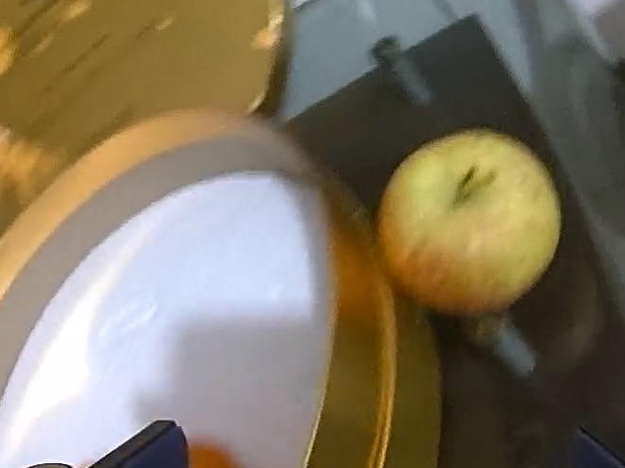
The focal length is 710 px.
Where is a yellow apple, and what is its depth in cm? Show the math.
Position in the image: (470, 217)
Opposite edges: (382, 248), (558, 201)
Span in the image = sqrt((558 - 382)^2 + (248 - 201)^2) = 182 px
Physical span: about 7.6 cm
Distance = focal length * physical span / span in the image = 710 * 7.6 / 182 = 29.6 cm
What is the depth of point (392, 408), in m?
0.274
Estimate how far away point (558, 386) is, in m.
0.322
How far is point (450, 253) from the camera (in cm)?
28.2
